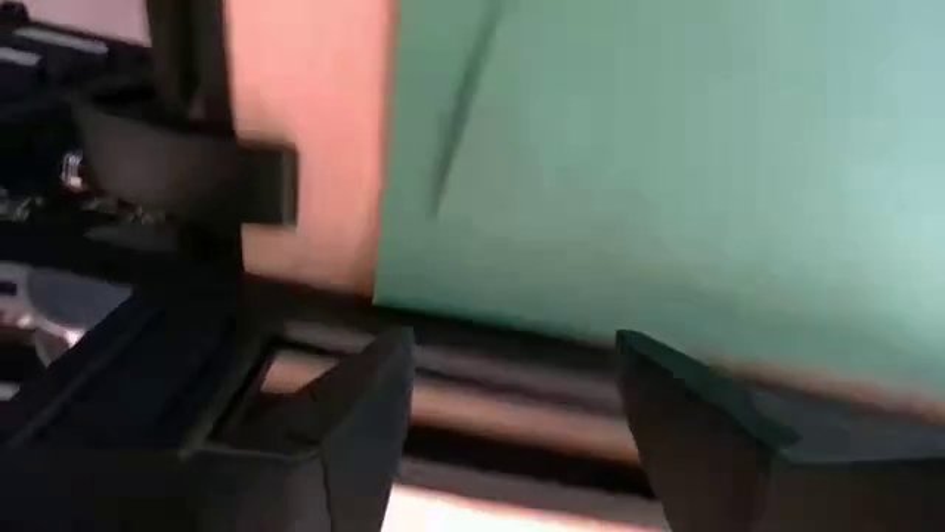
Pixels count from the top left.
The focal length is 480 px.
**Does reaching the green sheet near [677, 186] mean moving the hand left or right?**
right

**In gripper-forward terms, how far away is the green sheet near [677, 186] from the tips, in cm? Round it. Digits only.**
4

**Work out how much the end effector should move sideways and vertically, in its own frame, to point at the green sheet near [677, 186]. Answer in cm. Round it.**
5 right, 3 up

